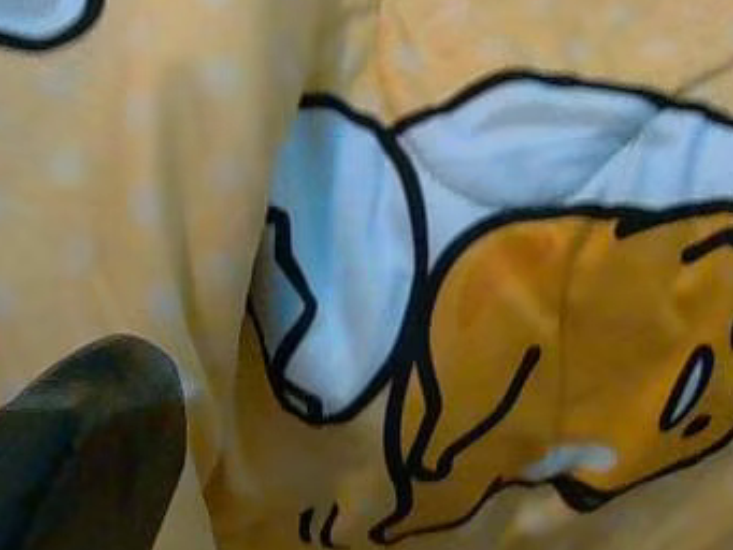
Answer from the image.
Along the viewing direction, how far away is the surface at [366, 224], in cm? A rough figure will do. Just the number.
29

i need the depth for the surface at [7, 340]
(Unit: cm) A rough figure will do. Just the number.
26

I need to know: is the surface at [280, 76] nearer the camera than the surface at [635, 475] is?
Yes.

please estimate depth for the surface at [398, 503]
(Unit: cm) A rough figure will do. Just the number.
31

